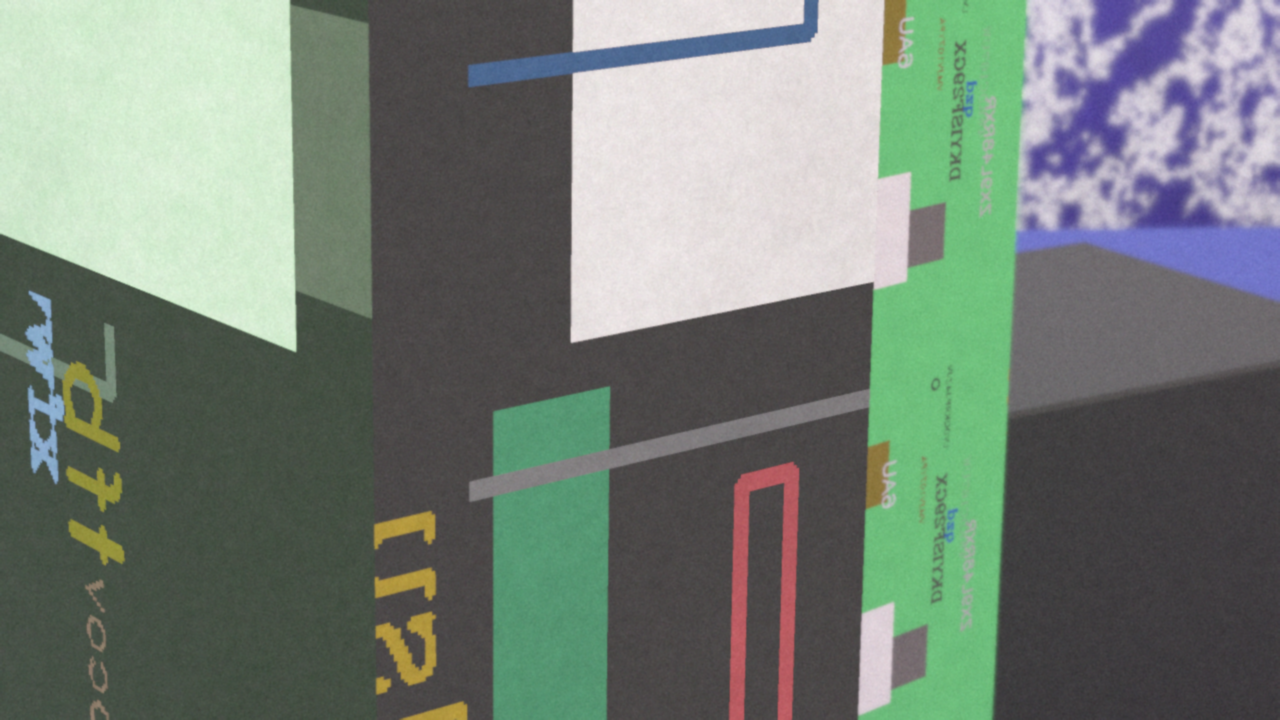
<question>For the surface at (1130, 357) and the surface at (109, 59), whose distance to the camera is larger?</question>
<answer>surface at (1130, 357)</answer>
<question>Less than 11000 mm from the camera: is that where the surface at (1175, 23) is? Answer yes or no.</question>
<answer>Yes.</answer>
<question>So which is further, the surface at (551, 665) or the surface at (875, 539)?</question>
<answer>surface at (875, 539)</answer>
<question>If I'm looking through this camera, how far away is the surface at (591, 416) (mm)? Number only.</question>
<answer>251</answer>
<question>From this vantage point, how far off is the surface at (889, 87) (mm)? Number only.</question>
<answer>358</answer>
